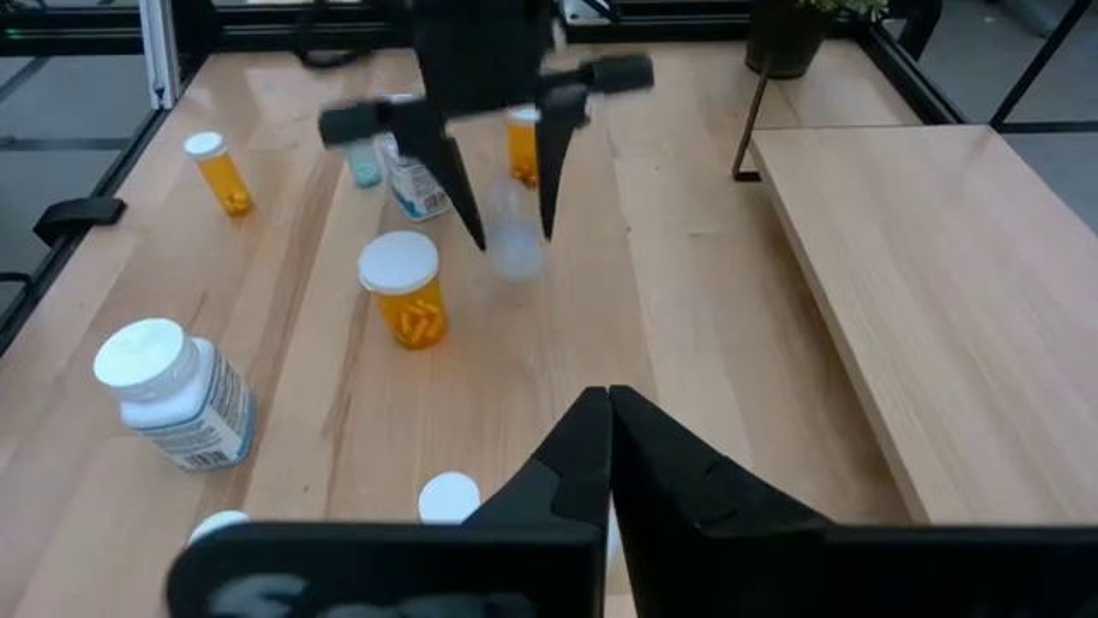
Q1. Would a left-to-right scan of this photo reach the white cap @ (398,260) before the bottle @ (168,376)?
A1. no

Q2. If the bottle @ (168,376) shifted slightly left in the frame, would the horizontal distance between the bottle @ (168,376) and the white cap @ (398,260) shrink?
A2. no

